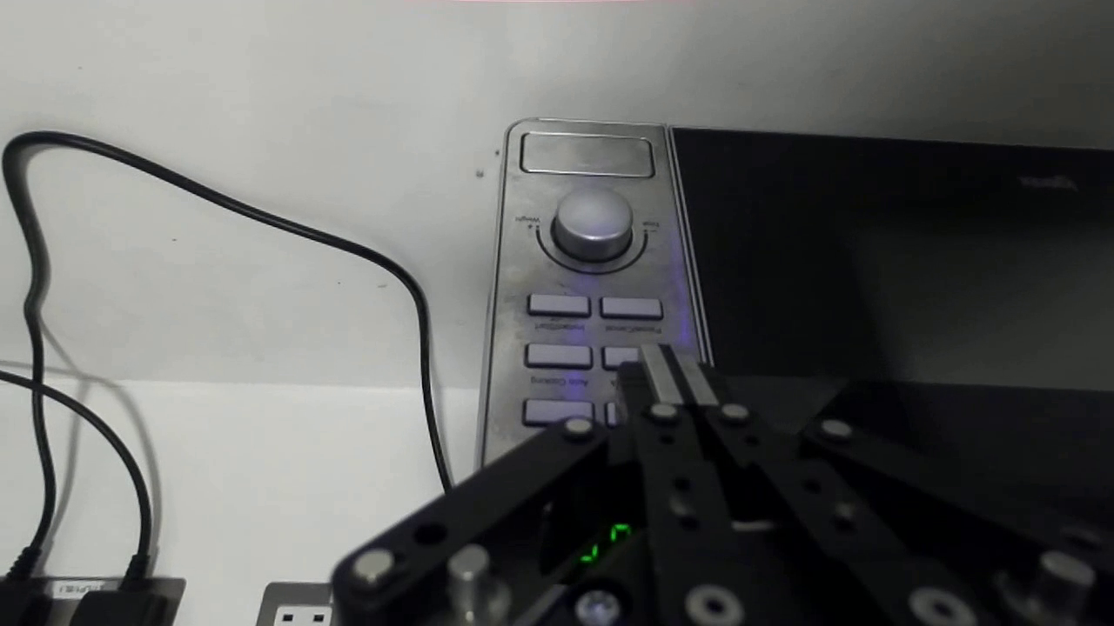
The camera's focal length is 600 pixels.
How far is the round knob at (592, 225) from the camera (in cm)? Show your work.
Real size ≈ 3.1 cm
Endpoints: (553, 225), (631, 225)
Apparent size = 631 - 553 = 78 px
Distance from the camera = focal length * real size / apparent size = 600 * 3.1 / 78 = 23.8 cm
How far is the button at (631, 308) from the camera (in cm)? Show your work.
Real size ≈ 2.2 cm
Endpoints: (601, 307), (661, 309)
Apparent size = sqrt((661 - 601)^2 + (309 - 307)^2) = 60 px
Distance from the camera = focal length * real size / apparent size = 600 * 2.2 / 60 = 22.0 cm
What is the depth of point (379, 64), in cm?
27.9
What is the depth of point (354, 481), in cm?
49.0
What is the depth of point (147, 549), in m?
0.447
